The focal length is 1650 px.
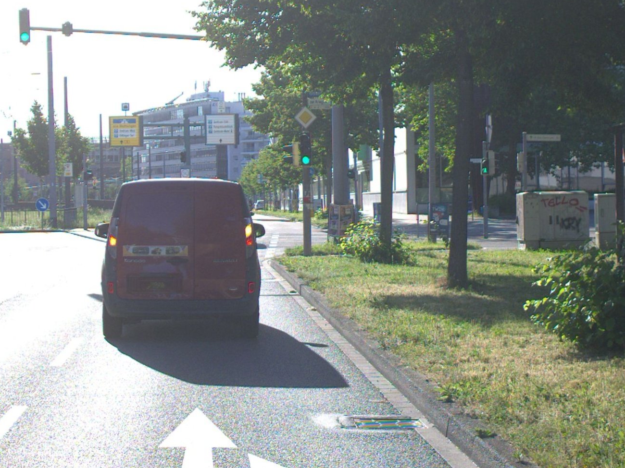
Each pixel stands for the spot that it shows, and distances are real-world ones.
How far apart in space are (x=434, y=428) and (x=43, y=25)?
2966 centimetres

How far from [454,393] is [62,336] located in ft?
25.2

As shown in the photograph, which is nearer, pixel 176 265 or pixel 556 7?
pixel 176 265

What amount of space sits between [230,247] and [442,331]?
7.82 feet

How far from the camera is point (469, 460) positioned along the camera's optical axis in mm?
10492

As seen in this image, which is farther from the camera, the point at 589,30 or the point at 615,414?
the point at 589,30

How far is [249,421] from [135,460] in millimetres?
1922

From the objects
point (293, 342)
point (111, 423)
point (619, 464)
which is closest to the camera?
point (619, 464)

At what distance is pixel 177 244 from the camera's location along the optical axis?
17263 millimetres

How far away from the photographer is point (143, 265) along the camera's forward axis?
56.7 feet

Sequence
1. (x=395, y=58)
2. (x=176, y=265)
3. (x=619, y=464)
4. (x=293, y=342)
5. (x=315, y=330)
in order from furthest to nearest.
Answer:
(x=395, y=58) → (x=315, y=330) → (x=293, y=342) → (x=176, y=265) → (x=619, y=464)

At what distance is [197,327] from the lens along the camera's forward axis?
1746cm

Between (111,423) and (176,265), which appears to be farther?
(176,265)

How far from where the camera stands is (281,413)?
12.6m

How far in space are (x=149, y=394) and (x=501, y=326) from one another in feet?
17.0

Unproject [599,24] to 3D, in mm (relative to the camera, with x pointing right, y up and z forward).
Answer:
(3859, 2800, 22252)

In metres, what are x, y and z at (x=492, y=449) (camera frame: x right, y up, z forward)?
(1.08, -1.29, 9.98)

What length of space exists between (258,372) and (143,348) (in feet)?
8.58

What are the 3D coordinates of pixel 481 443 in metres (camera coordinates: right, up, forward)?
(1.05, -1.30, 10.29)

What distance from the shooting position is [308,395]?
13.9 metres

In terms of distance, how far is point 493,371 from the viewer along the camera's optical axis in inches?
545

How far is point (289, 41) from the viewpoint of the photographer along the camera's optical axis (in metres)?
32.0

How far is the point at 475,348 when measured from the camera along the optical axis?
1583 cm
